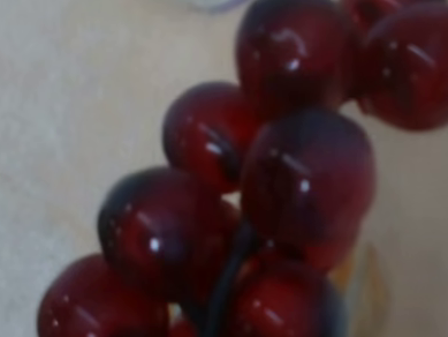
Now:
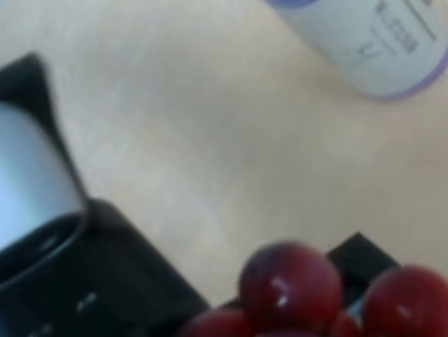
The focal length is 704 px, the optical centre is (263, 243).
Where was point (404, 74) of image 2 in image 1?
out of view
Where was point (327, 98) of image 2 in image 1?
[162, 11]
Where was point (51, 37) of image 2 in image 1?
out of view
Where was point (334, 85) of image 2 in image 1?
out of view
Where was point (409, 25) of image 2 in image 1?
out of view
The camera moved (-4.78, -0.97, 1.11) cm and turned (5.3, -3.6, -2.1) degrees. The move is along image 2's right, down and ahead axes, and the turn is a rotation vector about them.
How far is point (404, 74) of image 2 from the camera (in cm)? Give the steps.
Match in image 1: out of view, so can't triangulate
Estimated depth: about 26.7 cm
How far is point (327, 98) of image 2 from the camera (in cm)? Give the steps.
Match in image 1: (162, 11)
Lens distortion: small
Without the rotation = (162, 11) rotated by (-5.3, 3.6, 2.1) degrees = (216, 80)
Disparity in x = 216 - 327 = -111 px
Pixels from centre = 216 - 263 = -47 px
Depth = (focal length * move right - pixels from centre * move ahead) / disparity = (704 * (-4.78) - (-47) * 1.11) / (-111) = (-3365.12 - (-52.17)) / (-111) = -3312.95 / (-111) = 29.8 cm
